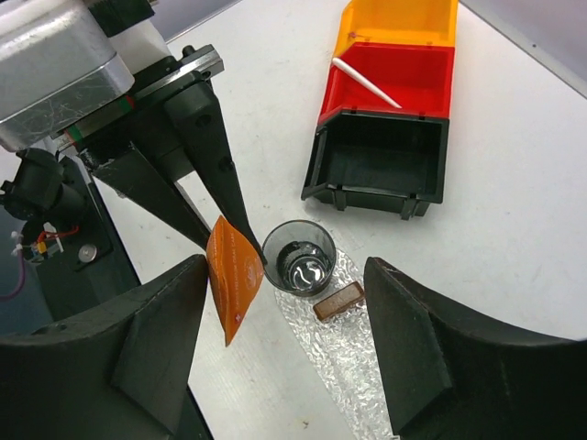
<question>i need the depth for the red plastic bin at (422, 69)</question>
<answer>536 mm.</answer>
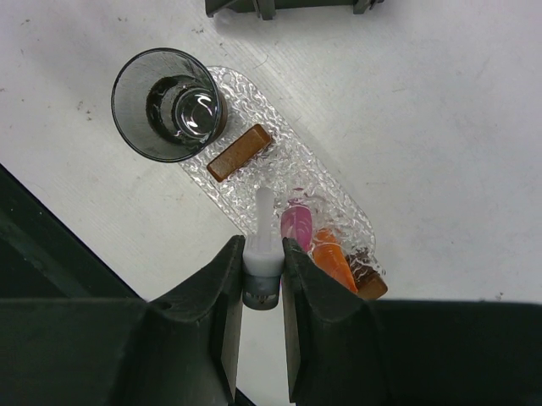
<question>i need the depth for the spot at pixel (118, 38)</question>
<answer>345 mm.</answer>
